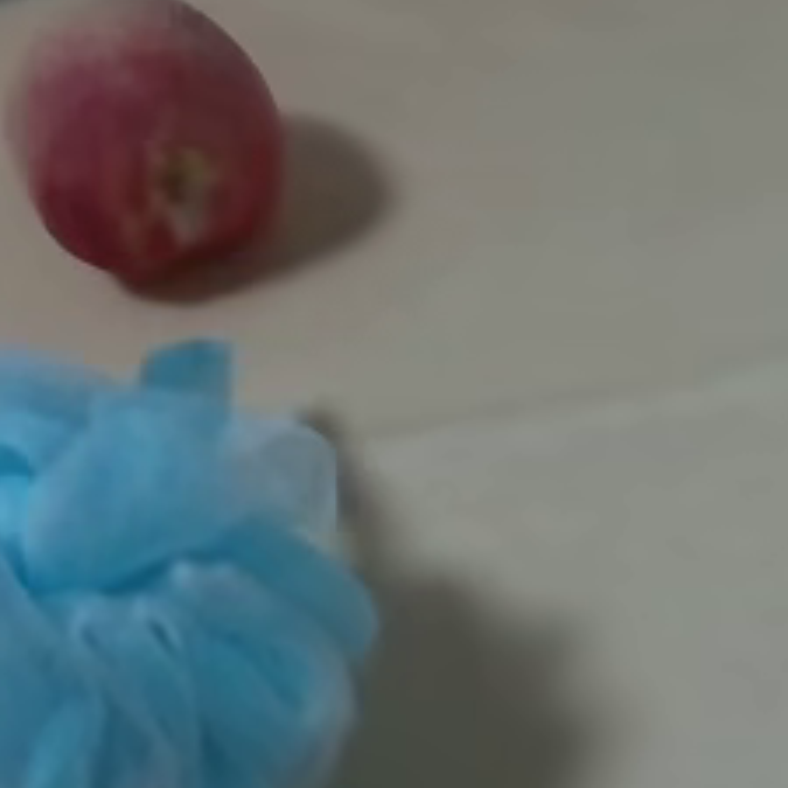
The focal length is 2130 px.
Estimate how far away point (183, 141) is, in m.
0.537
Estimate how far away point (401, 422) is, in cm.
53.2
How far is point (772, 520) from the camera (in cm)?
49.7
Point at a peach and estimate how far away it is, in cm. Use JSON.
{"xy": [145, 120], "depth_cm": 53.1}
